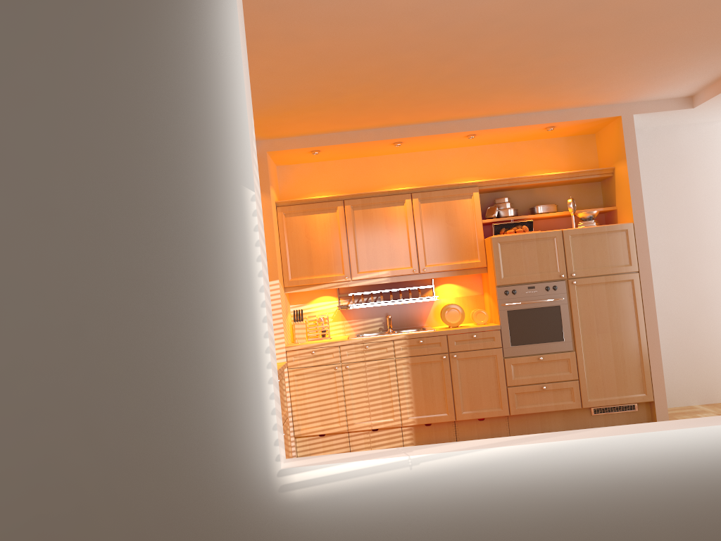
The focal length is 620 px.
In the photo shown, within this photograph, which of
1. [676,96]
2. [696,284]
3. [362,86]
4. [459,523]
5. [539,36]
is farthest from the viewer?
[696,284]

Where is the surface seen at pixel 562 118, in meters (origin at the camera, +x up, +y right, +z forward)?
(1.28, 1.70, 5.25)

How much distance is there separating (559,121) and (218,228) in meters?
4.28

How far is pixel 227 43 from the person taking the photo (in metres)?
1.70

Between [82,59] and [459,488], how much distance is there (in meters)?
1.54

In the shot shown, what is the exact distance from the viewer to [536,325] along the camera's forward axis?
5199mm

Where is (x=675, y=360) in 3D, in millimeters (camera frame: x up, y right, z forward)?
(-830, 2912, 5770)

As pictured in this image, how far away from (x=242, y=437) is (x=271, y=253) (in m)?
3.64

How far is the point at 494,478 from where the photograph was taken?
1.65m

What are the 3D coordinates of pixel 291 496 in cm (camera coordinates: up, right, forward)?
(-60, -18, 165)

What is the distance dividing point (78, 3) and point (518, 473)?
1.73 meters

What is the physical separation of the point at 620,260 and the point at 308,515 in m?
4.31

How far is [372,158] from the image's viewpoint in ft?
19.2

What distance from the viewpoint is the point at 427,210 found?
5514 mm

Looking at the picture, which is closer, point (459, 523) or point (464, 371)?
point (459, 523)

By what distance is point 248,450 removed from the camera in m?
1.66

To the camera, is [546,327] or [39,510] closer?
[39,510]

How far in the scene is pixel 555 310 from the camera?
5.20 meters

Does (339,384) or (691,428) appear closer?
(691,428)

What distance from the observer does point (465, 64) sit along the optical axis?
392 centimetres

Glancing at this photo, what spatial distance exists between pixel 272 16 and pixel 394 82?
1.30 meters

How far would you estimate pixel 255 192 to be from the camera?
169 cm

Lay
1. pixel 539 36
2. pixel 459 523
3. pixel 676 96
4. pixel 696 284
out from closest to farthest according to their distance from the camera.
pixel 459 523
pixel 539 36
pixel 676 96
pixel 696 284
